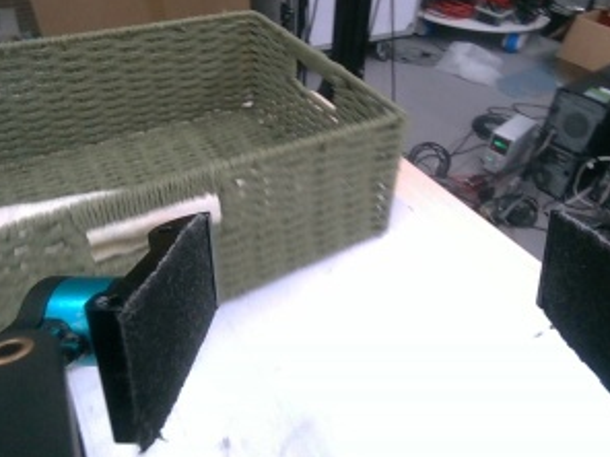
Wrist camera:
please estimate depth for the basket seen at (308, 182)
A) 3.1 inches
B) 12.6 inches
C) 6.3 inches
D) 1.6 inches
B
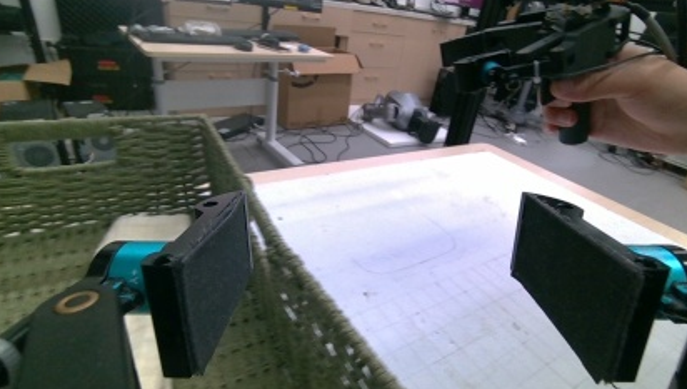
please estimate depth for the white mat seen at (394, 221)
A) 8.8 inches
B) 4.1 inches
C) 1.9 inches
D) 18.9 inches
D
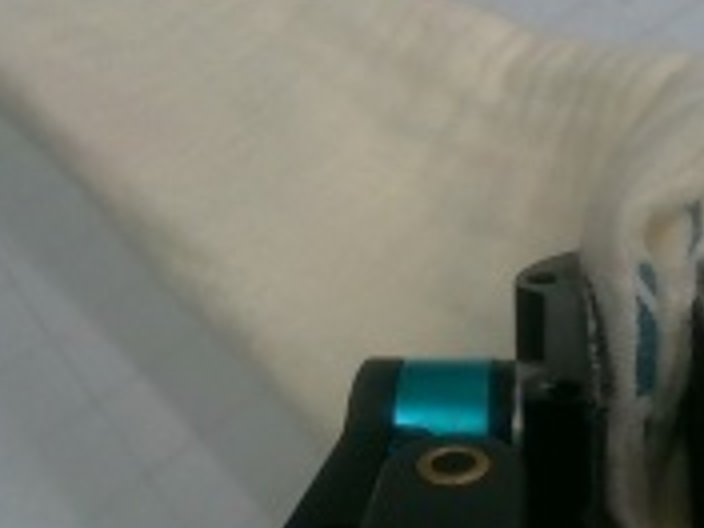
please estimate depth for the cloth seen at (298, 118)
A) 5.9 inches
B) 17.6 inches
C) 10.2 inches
A
